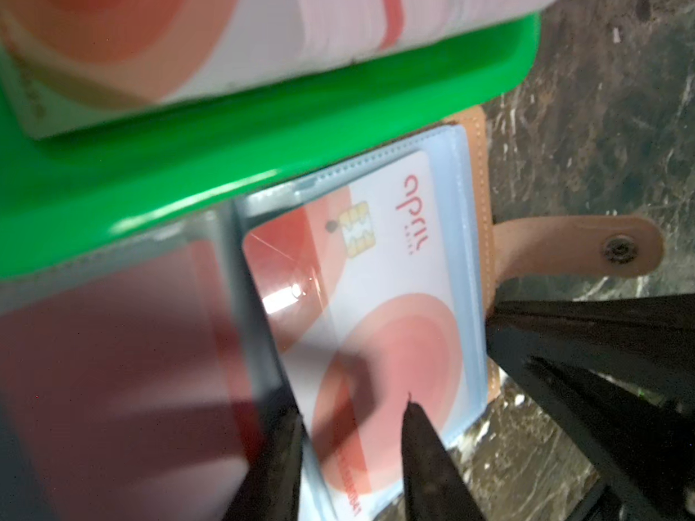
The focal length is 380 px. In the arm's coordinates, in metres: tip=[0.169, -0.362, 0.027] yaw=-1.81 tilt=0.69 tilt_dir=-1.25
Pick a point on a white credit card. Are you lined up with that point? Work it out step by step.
White credit card: pixel (379, 328)
Spot straight below the gripper: (341, 417)
Error right in the image ≈ 0.012 m
Error up in the image ≈ 0.020 m
Image right, in the arm's axes = (cos(yaw), sin(yaw)) = (cos(-1.81), sin(-1.81)) = (-0.237, -0.972)
Image up, in the arm's axes = (-sin(yaw), cos(yaw)) = (0.972, -0.237)
Move = error right × image right + error up × image up = 0.012 × (-0.237, -0.972) + 0.020 × (0.972, -0.237) = (0.017, -0.016) m
Target = tip + move = (0.169, -0.362) + (0.017, -0.016) = (0.186, -0.378) m
Distance to move = √(0.017² + (-0.016)²) = 0.023 m
Lined up (within 0.02 m)? 0.023 ≥ 0.02, so no
